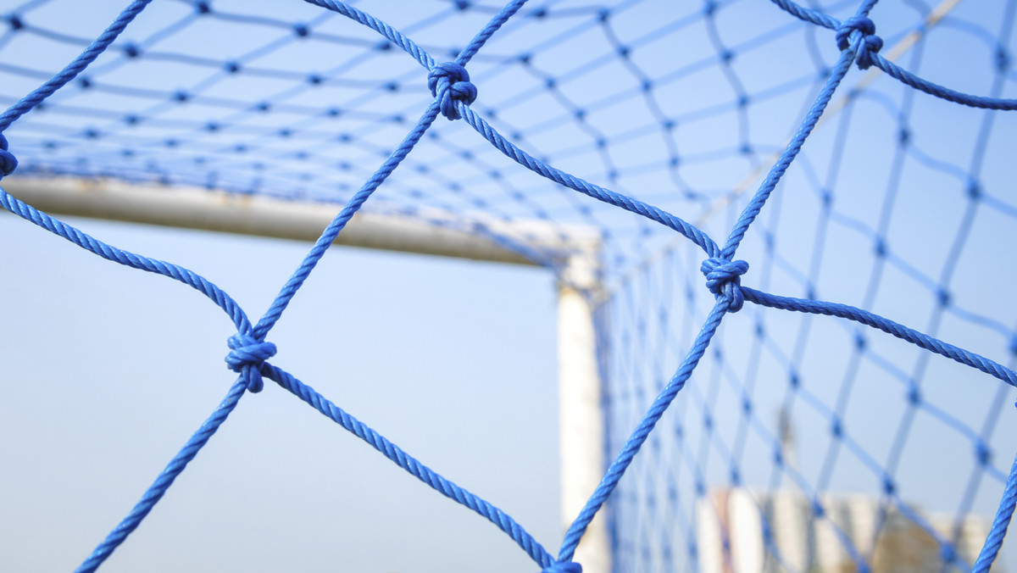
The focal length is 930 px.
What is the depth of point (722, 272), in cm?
30.2
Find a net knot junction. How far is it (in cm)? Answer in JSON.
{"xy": [249, 358], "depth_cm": 27.8}
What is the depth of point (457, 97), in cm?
32.7
